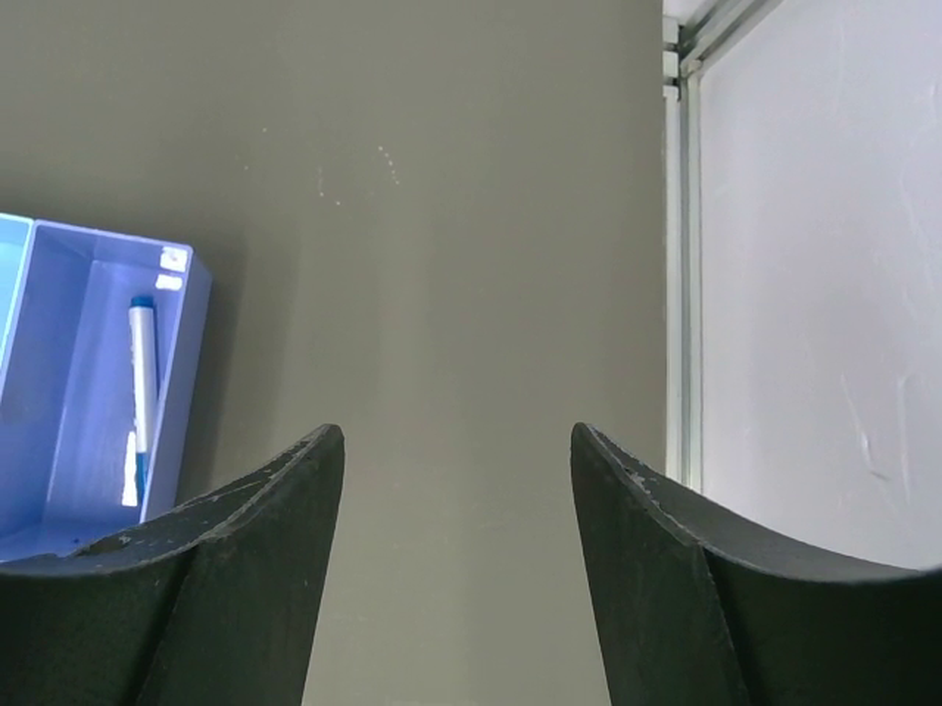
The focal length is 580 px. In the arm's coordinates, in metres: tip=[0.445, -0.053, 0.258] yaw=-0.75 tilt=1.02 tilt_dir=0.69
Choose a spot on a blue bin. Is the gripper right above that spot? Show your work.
Blue bin: at (66, 390)
Going straight down, the gripper lands at: (388, 437)
Error right in the image ≈ -0.191 m
Error up in the image ≈ 0.027 m
Image right, in the arm's axes = (cos(yaw), sin(yaw)) = (cos(-0.75), sin(-0.75)) = (0.732, -0.682)
Image up, in the arm's axes = (-sin(yaw), cos(yaw)) = (0.682, 0.732)
Move = error right × image right + error up × image up = -0.191 × (0.732, -0.682) + 0.027 × (0.682, 0.732) = (-0.121, 0.150) m
New position = tip + move = (0.445, -0.053) + (-0.121, 0.150) = (0.324, 0.097) m
Length of the move = √((-0.121)² + 0.150²) = 0.193 m
Lined up (within 0.02 m)? 0.193 ≥ 0.02, so no
